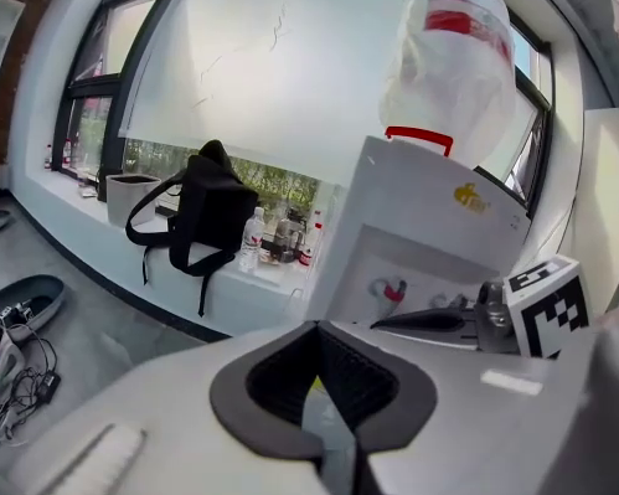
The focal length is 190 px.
How far from the camera would you say the spot at pixel x=433, y=191 is (millimetres)?
The spot at pixel x=433, y=191 is at a depth of 180 millimeters.

From where the camera is, is the spot at pixel x=277, y=267 the more distant one compared to the spot at pixel x=209, y=287?
yes

From the camera, how far is the spot at pixel x=284, y=88 (millimetres)?
The depth of the spot at pixel x=284, y=88 is 695 millimeters.

please estimate depth for the spot at pixel x=163, y=122
(in millimetres)
From the lens, the spot at pixel x=163, y=122 is about 753 millimeters away.

Is the spot at pixel x=326, y=87 less than 290 millimeters out from the lens?
no

Estimate the distance between the camera and the spot at pixel x=201, y=312. (in millimetres)
The z-distance from the camera to the spot at pixel x=201, y=312 is 675 millimeters.

Please determine how far apart the spot at pixel x=326, y=87 and the spot at pixel x=284, y=88 are. (in millimetres)
The distance from the spot at pixel x=326, y=87 to the spot at pixel x=284, y=88 is 198 millimeters.

How far is the spot at pixel x=277, y=267 located from the spot at pixel x=201, y=312 (millimetres)?
Measured point to point, the spot at pixel x=277, y=267 and the spot at pixel x=201, y=312 are 353 millimeters apart.

